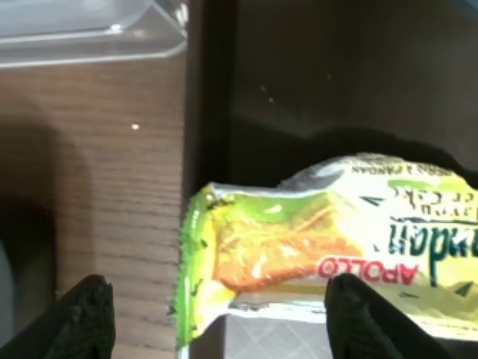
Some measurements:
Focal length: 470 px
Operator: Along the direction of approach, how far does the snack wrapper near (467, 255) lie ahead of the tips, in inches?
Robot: 1.9
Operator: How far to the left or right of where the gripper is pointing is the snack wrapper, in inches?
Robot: right: 3.3
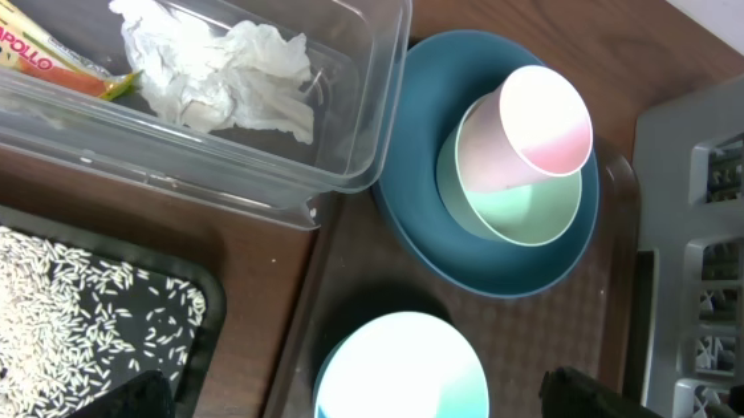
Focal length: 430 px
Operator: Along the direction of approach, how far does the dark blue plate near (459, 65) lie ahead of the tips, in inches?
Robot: 11.7
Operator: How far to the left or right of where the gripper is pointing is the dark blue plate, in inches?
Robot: right: 3.3
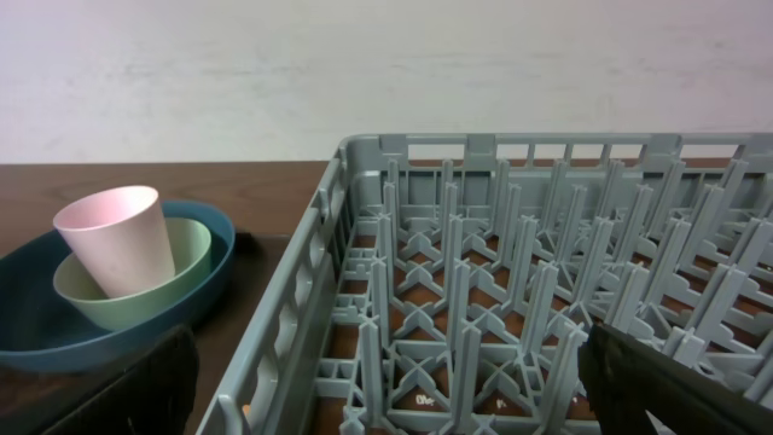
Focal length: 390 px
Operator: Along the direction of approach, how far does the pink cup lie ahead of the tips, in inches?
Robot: 7.4
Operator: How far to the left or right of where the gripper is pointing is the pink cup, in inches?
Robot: left: 8.1
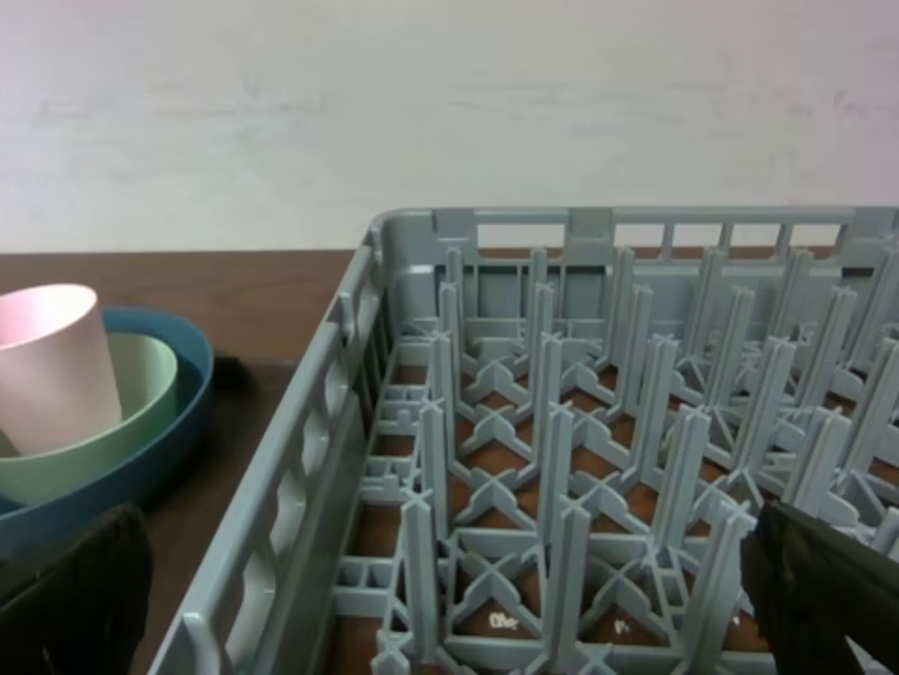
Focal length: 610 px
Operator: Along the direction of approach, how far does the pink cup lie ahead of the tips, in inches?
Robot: 7.9
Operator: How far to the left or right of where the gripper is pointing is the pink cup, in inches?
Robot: left: 7.6
